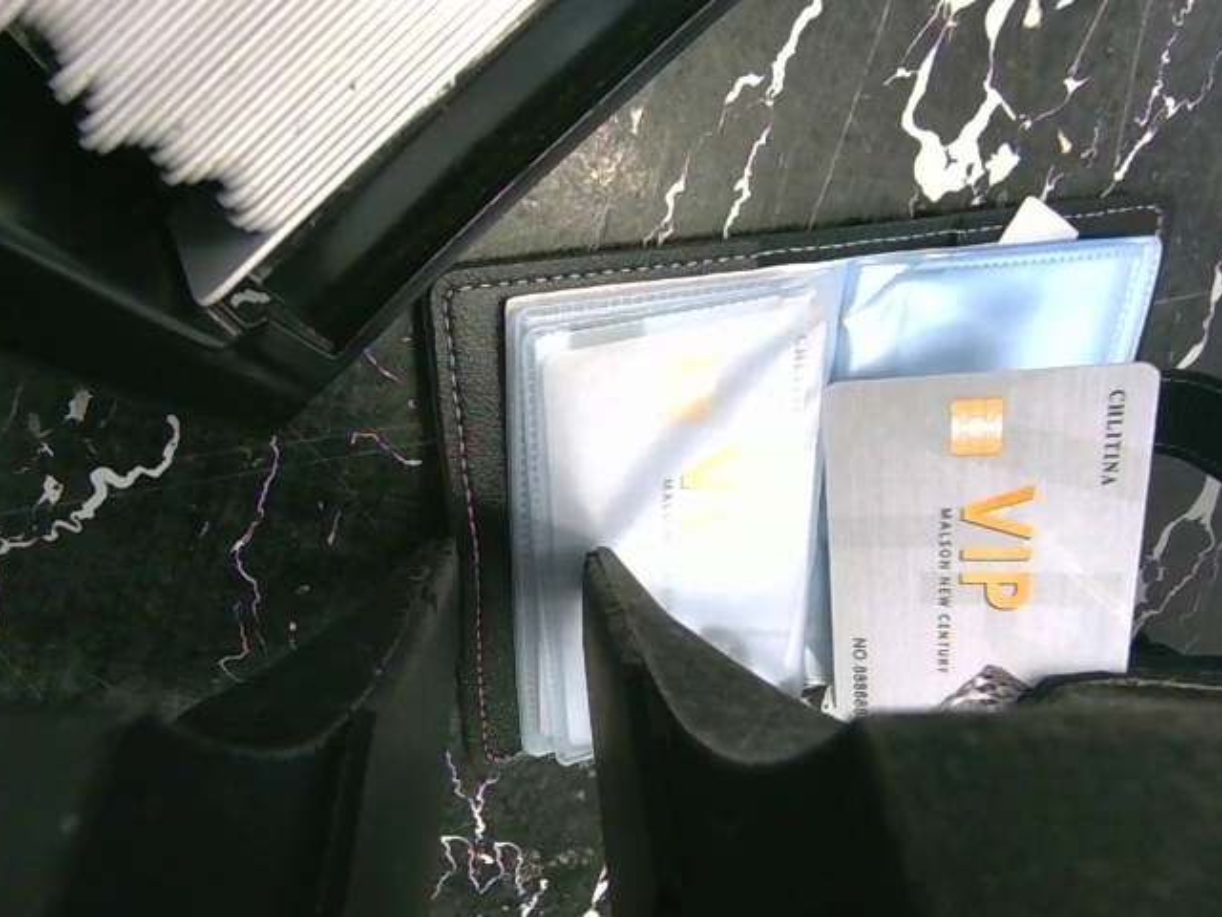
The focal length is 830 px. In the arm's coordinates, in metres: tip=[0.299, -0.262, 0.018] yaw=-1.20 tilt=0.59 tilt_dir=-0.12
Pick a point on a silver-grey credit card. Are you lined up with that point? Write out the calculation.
Silver-grey credit card: at (991, 463)
Going straight down, the gripper lands at: (513, 560)
Offset right in the image ~ 0.083 m
Offset up in the image ~ 0.018 m
Image right, in the arm's axes = (cos(yaw), sin(yaw)) = (cos(-1.20), sin(-1.20)) = (0.362, -0.932)
Image up, in the arm's axes = (-sin(yaw), cos(yaw)) = (0.932, 0.362)
Move = offset right * image right + offset up * image up = 0.083 * (0.362, -0.932) + 0.018 * (0.932, 0.362) = (0.047, -0.071) m
Target = tip + move = (0.299, -0.262) + (0.047, -0.071) = (0.346, -0.333) m
Distance to move = sqrt(0.047**2 + (-0.071)**2) = 0.085 m
Lined up (within 0.02 m)? 0.085 >= 0.02, so no
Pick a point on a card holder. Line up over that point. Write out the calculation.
Card holder: at (474, 291)
Going straight down, the gripper lands at: (513, 560)
Offset right in the image ~ -0.006 m
Offset up in the image ~ 0.048 m
Image right, in the arm's axes = (cos(yaw), sin(yaw)) = (cos(-1.20), sin(-1.20)) = (0.362, -0.932)
Image up, in the arm's axes = (-sin(yaw), cos(yaw)) = (0.932, 0.362)
Move = offset right * image right + offset up * image up = -0.006 * (0.362, -0.932) + 0.048 * (0.932, 0.362) = (0.043, 0.023) m
Target = tip + move = (0.299, -0.262) + (0.043, 0.023) = (0.342, -0.239) m
Distance to move = sqrt(0.043**2 + 0.023**2) = 0.049 m
Lined up before the move (within 0.02 m)? 0.049 >= 0.02, so no
